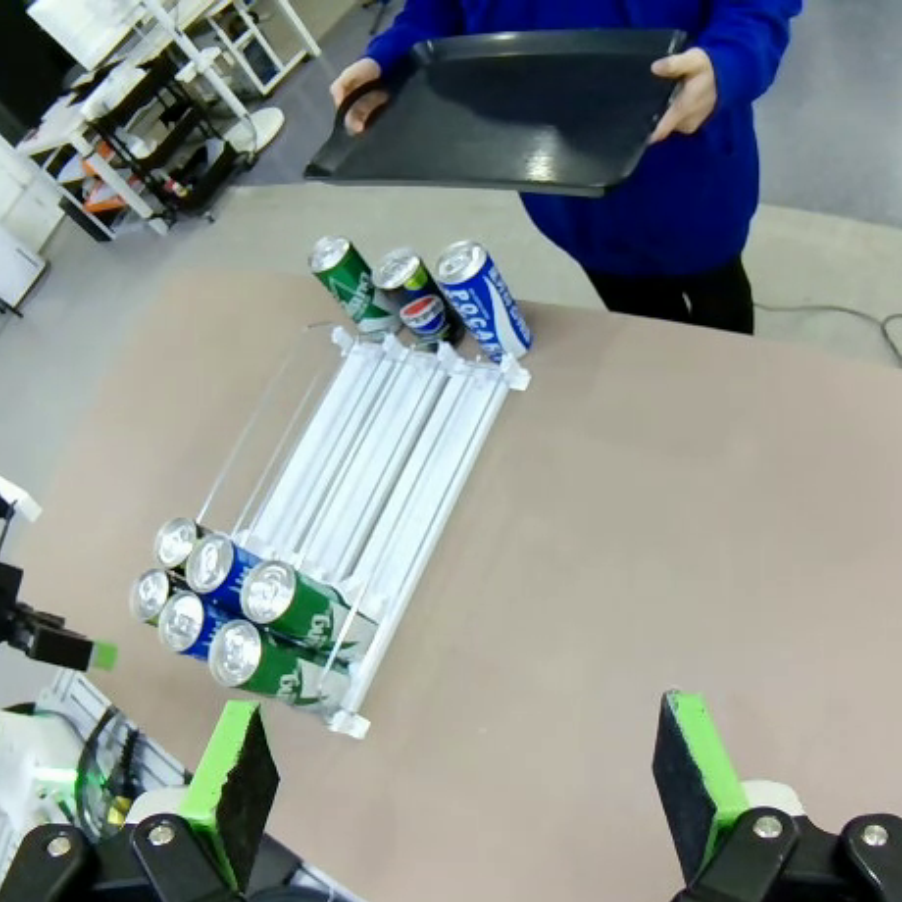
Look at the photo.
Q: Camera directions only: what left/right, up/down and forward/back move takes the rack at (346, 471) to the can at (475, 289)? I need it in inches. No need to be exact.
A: Right: 5 inches; up: 6 inches; back: 4 inches
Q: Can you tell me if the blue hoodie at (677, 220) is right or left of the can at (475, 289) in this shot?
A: Right
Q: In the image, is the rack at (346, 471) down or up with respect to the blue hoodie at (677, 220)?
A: Down
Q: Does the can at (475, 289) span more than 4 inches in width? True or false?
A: False
